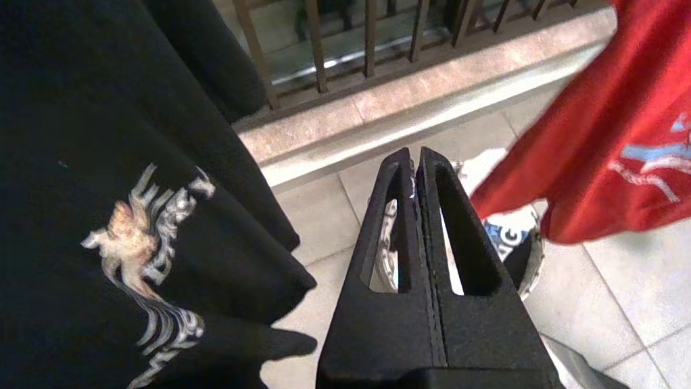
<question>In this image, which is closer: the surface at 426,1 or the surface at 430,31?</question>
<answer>The surface at 426,1.</answer>
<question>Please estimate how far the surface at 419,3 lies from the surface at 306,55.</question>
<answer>0.287 m.</answer>
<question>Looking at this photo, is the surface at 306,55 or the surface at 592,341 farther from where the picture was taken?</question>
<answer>The surface at 592,341.</answer>
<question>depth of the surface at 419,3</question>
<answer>0.974 m.</answer>
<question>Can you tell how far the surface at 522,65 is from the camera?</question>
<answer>1.163 m.</answer>
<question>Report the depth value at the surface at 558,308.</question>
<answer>1.218 m.</answer>
